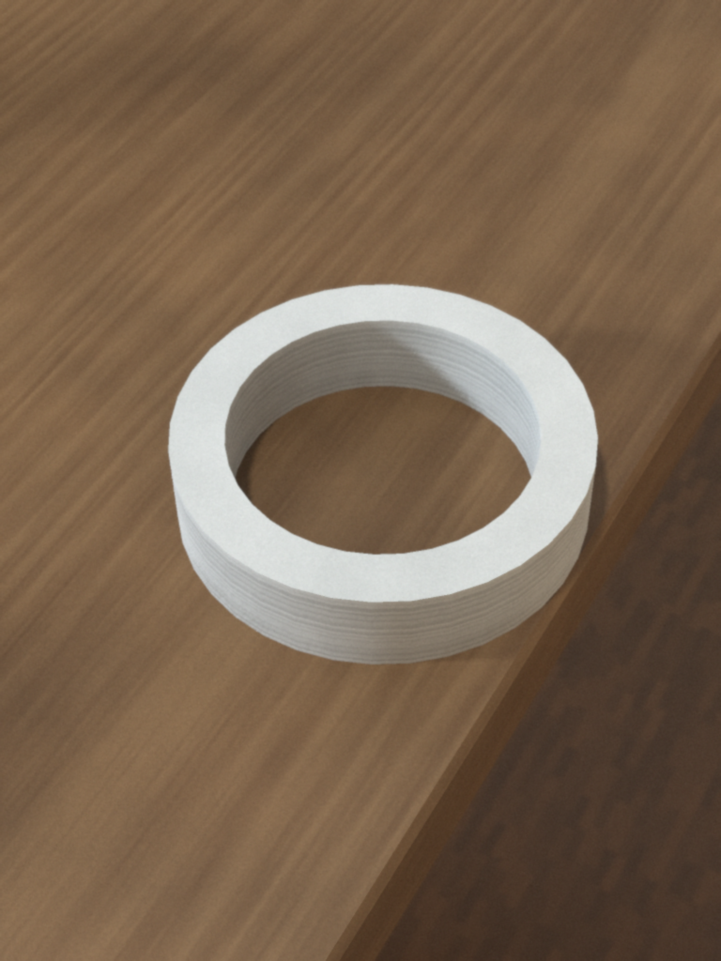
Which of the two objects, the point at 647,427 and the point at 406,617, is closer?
the point at 406,617

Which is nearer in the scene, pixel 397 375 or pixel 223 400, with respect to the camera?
pixel 223 400

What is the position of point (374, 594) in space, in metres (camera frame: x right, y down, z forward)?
(0.003, 0.025, 0.382)

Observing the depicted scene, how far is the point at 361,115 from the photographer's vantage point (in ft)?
1.748

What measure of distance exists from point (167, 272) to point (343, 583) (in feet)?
0.462

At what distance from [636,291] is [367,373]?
83mm

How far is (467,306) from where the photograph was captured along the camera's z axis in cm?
44.2

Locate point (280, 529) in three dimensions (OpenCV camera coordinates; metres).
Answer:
(-0.018, 0.011, 0.394)

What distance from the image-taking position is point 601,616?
1494 millimetres

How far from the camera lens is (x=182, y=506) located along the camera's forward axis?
0.404m

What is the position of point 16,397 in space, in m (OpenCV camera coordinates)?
(-0.091, -0.022, 0.456)

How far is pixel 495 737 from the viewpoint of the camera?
403 millimetres

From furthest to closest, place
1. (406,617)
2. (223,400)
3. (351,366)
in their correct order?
1. (351,366)
2. (223,400)
3. (406,617)

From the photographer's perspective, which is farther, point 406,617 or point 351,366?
point 351,366

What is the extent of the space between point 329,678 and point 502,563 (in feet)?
0.158

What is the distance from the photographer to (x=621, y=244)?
1.615ft

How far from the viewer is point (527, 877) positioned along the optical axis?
1333 millimetres

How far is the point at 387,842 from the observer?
1.209 feet

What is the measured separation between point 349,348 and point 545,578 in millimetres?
85

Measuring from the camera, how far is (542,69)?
547mm

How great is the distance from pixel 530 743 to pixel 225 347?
3.359ft

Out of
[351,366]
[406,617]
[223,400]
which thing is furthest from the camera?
[351,366]

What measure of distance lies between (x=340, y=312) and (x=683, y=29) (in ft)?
0.631
